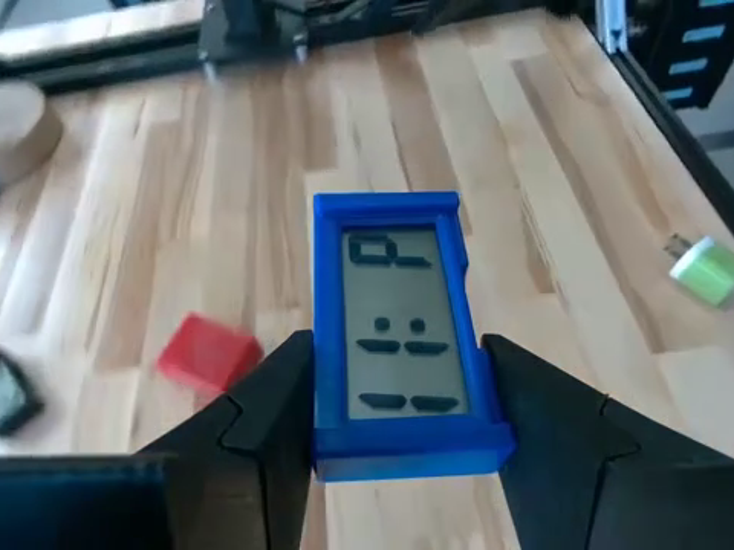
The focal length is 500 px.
Robot self-check: advance 3.6 inches in gripper direction; still short of the red block? Yes or no? -> yes
Lateral offset direction of the red block relative to the TCP: left or right? -> left
